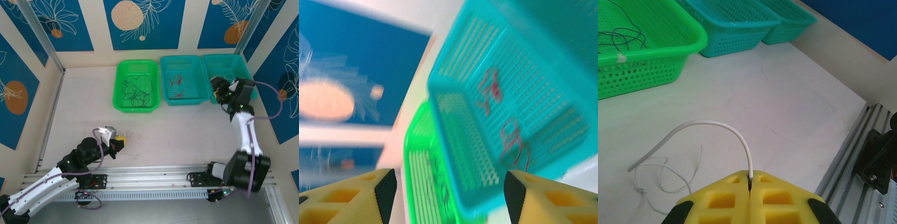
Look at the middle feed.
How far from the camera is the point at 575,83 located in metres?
0.173

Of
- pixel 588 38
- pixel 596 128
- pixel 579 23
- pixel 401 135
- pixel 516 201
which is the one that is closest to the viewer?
pixel 516 201

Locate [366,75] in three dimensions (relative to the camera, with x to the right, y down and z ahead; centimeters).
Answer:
(-22.1, -10.2, 50.2)

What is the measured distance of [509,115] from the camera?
36.7 centimetres

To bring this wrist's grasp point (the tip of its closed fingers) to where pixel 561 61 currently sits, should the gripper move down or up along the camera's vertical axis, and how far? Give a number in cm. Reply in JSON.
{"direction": "up", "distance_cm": 8.6}

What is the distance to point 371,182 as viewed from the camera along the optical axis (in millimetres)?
75

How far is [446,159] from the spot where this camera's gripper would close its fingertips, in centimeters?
28.0

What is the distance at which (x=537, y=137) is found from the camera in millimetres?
312

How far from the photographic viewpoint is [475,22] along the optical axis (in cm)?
39.3

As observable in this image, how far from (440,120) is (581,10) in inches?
12.38

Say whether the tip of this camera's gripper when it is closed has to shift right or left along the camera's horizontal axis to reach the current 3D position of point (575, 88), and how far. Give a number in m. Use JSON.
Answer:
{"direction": "right", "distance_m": 0.120}

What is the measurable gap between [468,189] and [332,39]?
0.432 meters

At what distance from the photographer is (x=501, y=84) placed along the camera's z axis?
1.297 ft

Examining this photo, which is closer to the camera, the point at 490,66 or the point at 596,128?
the point at 596,128

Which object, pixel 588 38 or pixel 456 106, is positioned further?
pixel 456 106

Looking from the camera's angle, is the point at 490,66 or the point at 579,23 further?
the point at 490,66

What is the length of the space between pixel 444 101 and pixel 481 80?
0.104 meters

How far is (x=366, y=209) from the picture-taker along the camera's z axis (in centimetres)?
6.4

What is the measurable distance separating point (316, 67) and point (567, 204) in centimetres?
55.1

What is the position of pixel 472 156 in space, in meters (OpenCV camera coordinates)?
(0.051, 0.093, 0.384)

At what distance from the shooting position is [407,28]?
42.8 centimetres

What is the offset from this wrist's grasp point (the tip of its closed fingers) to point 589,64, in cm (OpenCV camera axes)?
(13.6, -8.0, 8.2)

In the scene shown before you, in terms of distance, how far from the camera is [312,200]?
2.47 inches

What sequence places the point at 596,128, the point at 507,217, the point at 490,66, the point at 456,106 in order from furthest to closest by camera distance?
1. the point at 456,106
2. the point at 490,66
3. the point at 507,217
4. the point at 596,128

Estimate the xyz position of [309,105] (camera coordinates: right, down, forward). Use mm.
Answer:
(-411, -19, 539)

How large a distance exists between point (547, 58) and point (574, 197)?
0.573 feet

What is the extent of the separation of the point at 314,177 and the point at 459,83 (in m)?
0.823
